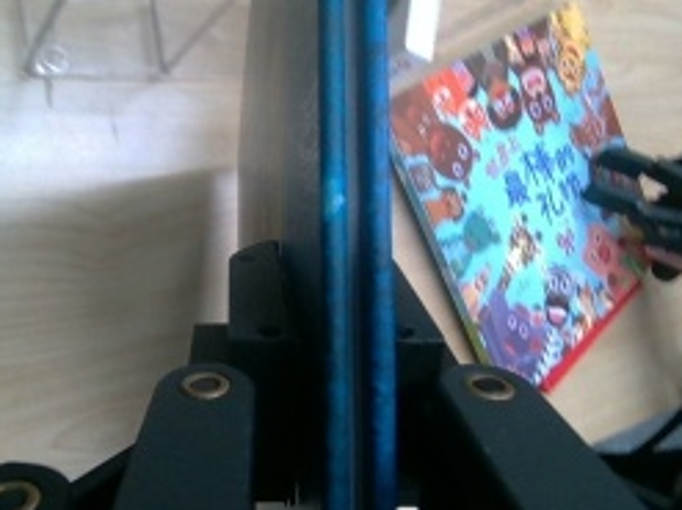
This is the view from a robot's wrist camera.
Seen from the camera, point (583, 252) lies at a depth of 55.9cm.
From the lens, point (606, 172) is about 57.5cm away.
Of point (525, 321) and point (197, 395), the one with the larger depth is point (525, 321).
The picture puts point (509, 365) at a depth of 49.0cm.
